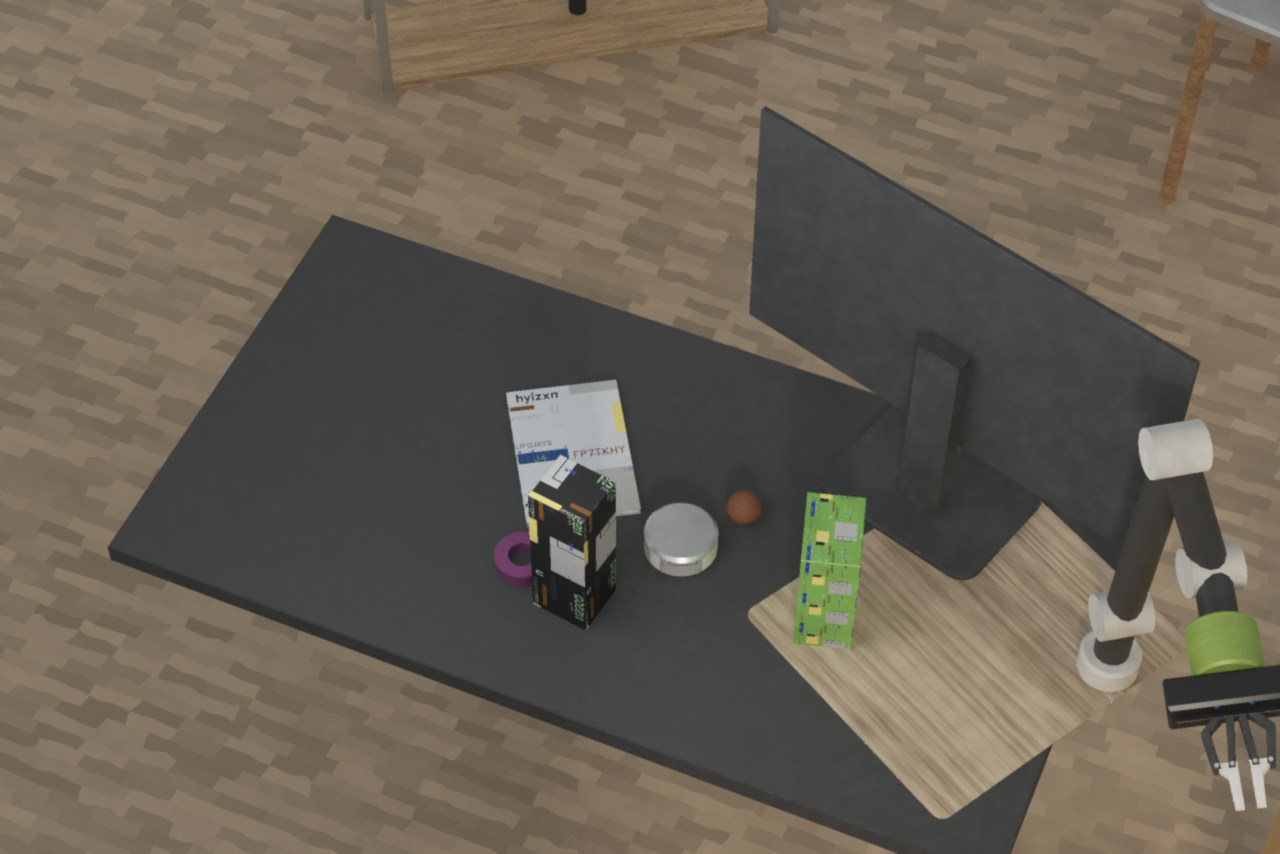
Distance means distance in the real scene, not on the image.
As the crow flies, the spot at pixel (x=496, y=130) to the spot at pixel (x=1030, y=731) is 6.6 ft.
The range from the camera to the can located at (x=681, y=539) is 9.8 ft.
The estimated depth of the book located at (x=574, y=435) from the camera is 10.2 ft.
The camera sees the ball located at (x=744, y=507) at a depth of 9.9 ft.
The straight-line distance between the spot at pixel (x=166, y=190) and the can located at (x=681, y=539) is 5.9 ft.
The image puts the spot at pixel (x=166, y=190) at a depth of 14.7 ft.
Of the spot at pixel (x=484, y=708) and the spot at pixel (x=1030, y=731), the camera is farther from the spot at pixel (x=484, y=708).
